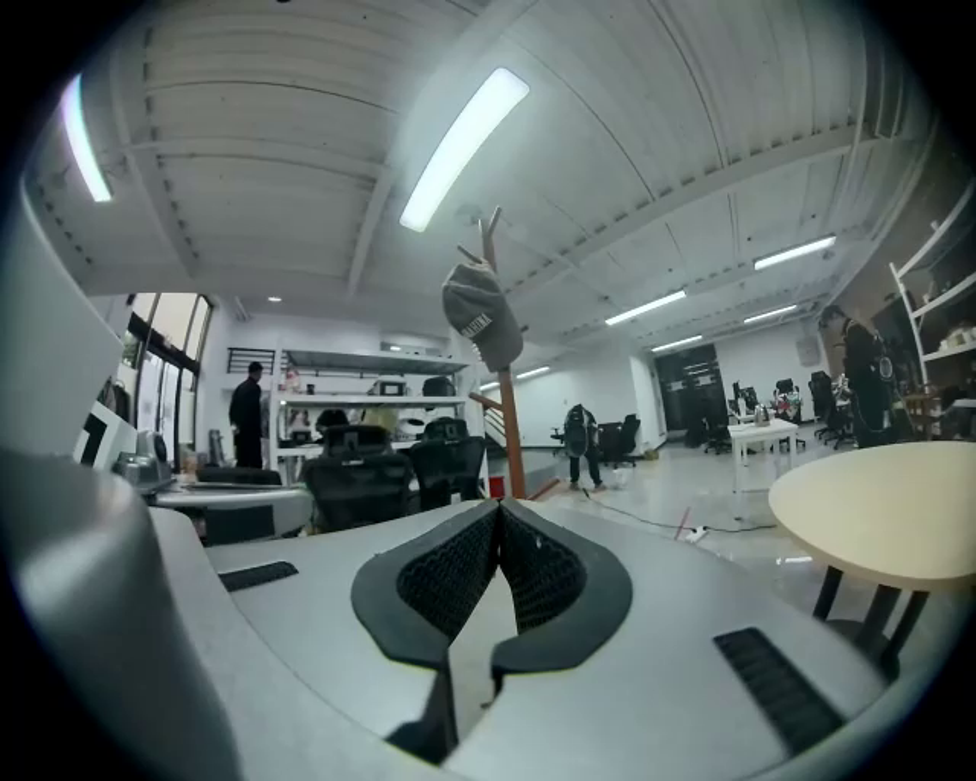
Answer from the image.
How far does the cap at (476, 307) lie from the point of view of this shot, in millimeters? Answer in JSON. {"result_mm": 472}
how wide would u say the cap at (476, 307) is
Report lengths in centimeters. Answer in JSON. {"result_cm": 12.4}
